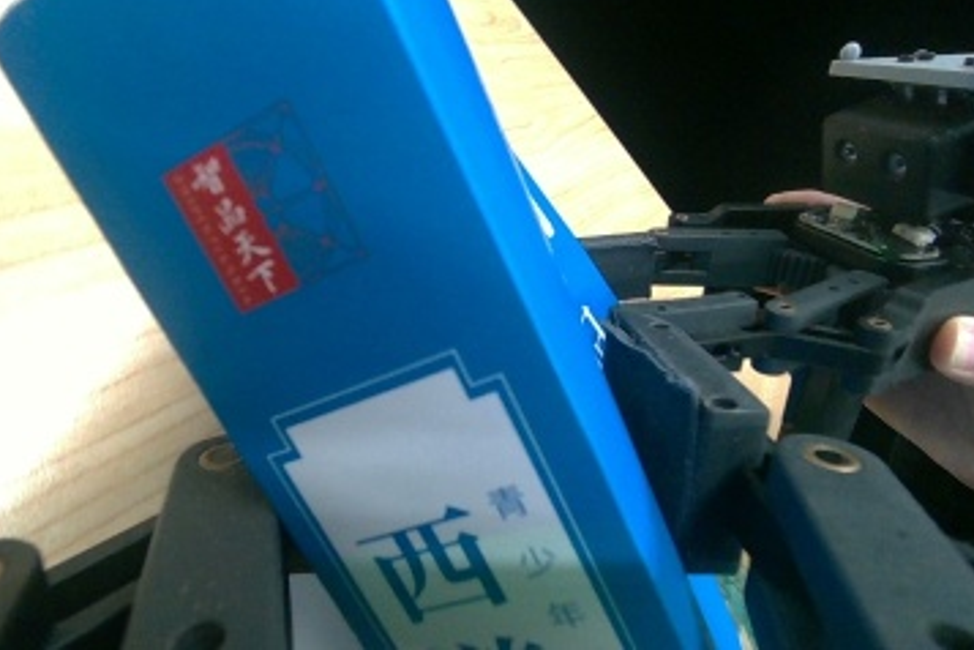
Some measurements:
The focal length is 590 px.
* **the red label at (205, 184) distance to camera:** 5 cm
